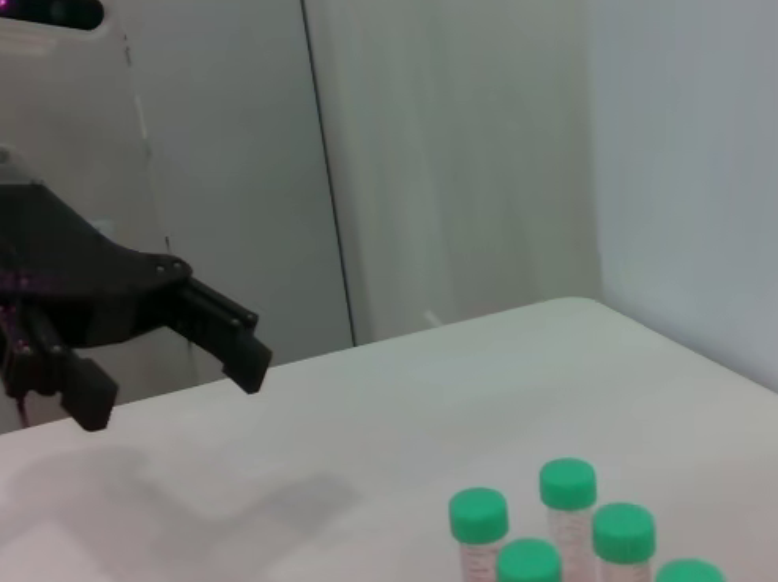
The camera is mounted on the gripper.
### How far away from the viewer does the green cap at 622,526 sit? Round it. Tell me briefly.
13 inches, roughly.

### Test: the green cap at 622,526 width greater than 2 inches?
No.

